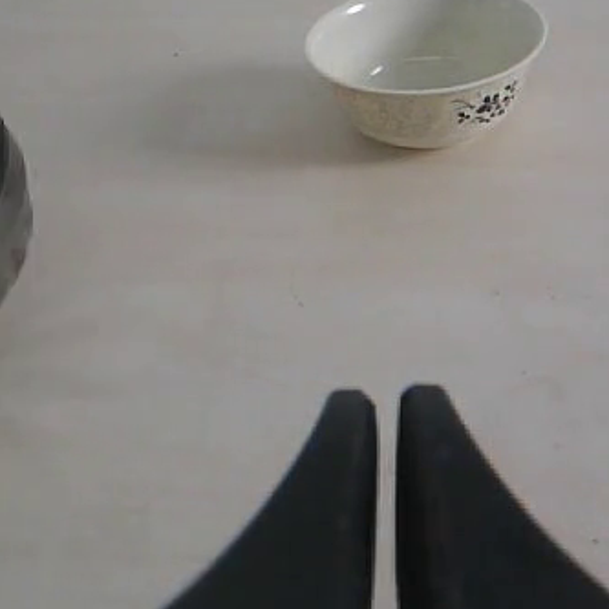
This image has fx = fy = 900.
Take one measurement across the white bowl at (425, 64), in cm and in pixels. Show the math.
Actual span ≈ 11.1 cm
Edge pixels: (313, 66), (527, 66)
Apparent span = 527 - 313 = 214 px
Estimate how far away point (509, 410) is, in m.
0.34
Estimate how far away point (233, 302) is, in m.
0.40
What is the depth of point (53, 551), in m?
0.30
